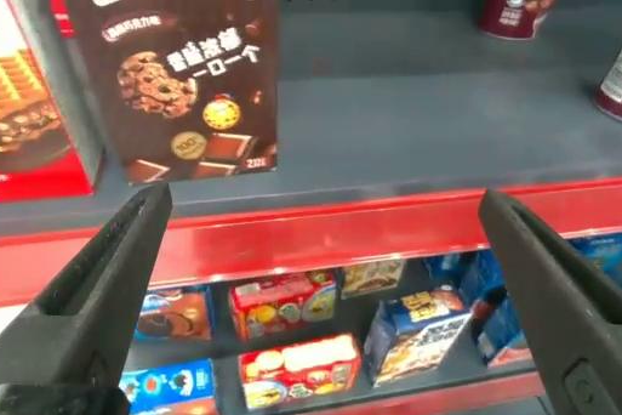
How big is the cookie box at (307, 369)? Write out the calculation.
True size: about 14.5 cm
Edge pixels: (242, 383), (360, 358)
Apparent size = sqrt((360 - 242)^2 + (383 - 358)^2) = 121 px
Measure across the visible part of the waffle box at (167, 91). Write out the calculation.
True size: about 8.8 cm
Edge pixels: (92, 91), (275, 91)
Apparent size = 275 - 92 = 183 px
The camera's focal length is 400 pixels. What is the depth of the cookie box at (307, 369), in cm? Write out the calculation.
Depth = focal length * true size / apparent size = 400 * 14.5 / 121 = 47.9 cm
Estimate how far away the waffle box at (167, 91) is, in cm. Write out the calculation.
Depth = focal length * true size / apparent size = 400 * 8.8 / 183 = 19.2 cm
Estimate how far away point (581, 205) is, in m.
0.26
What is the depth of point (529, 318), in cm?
9.8
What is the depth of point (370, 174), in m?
0.24
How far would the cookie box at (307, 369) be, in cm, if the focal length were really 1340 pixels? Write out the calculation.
Depth = focal length * true size / apparent size = 1340 * 14.5 / 121 = 160.6 cm
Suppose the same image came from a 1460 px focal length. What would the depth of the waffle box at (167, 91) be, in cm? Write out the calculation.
Depth = focal length * true size / apparent size = 1460 * 8.8 / 183 = 70.2 cm
